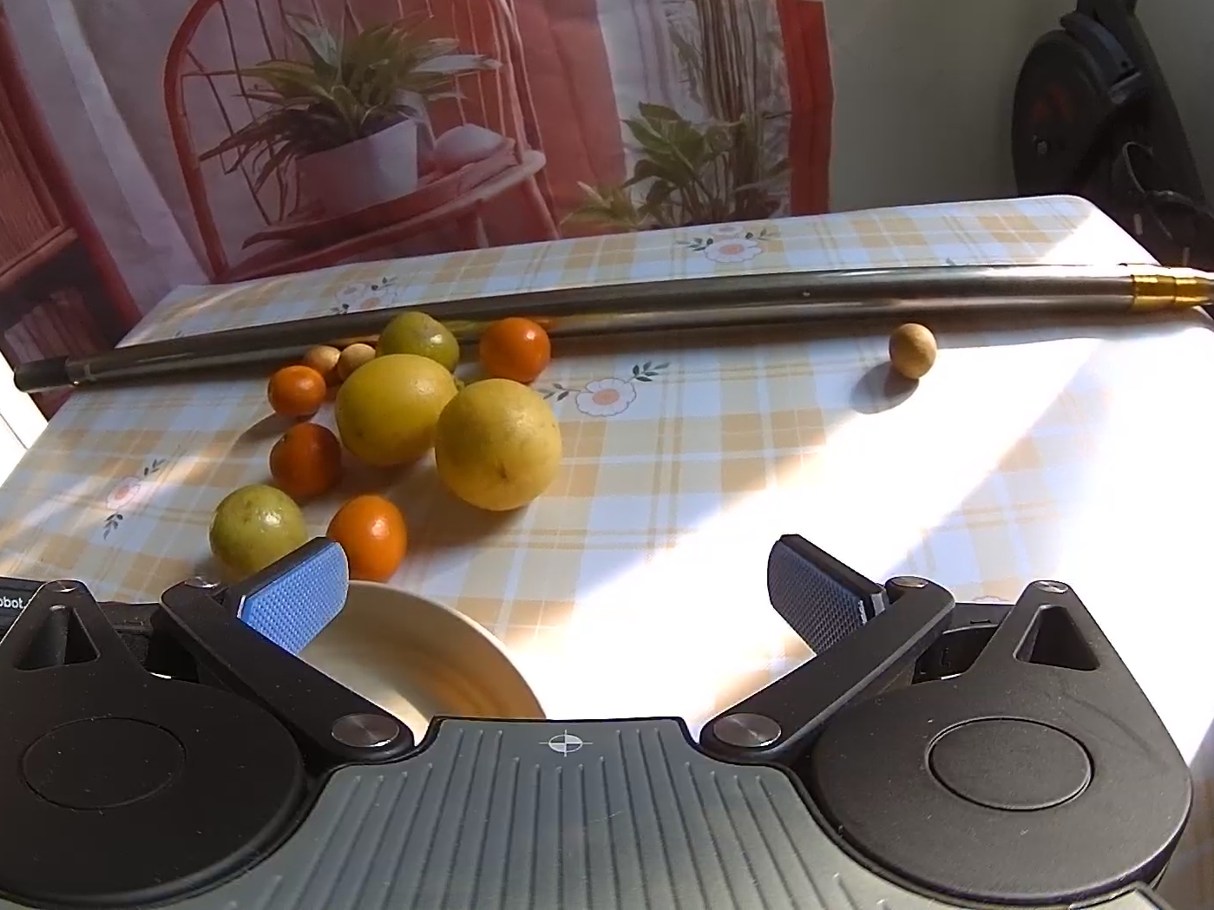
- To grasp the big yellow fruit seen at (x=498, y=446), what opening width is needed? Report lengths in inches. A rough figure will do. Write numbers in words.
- two inches
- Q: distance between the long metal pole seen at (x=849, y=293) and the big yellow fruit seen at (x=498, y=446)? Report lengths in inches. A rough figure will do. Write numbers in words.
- eight inches
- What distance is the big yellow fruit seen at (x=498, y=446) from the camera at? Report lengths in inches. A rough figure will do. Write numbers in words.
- ten inches
